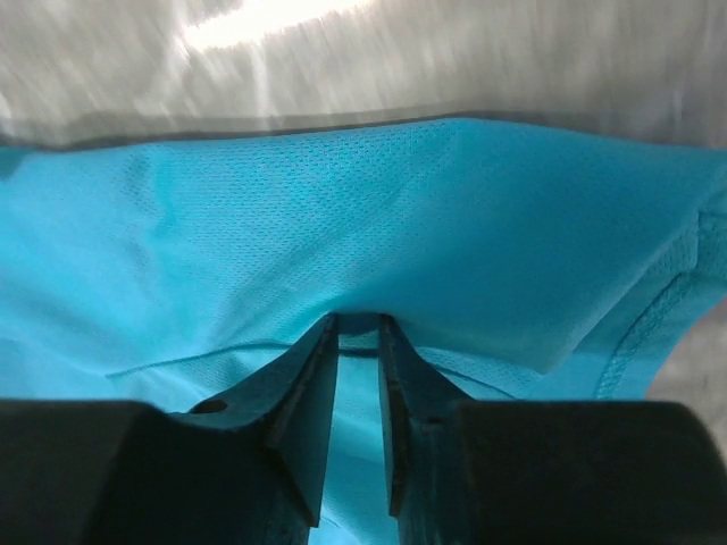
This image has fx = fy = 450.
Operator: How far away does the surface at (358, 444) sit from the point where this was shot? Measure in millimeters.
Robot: 171 millimeters
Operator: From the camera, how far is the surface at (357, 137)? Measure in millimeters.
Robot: 112 millimeters
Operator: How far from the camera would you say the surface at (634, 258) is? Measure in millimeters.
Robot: 108 millimeters
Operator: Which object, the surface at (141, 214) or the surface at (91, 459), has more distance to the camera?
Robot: the surface at (141, 214)
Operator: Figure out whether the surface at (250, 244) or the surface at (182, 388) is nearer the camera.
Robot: the surface at (250, 244)
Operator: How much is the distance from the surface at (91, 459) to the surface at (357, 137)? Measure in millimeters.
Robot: 94 millimeters
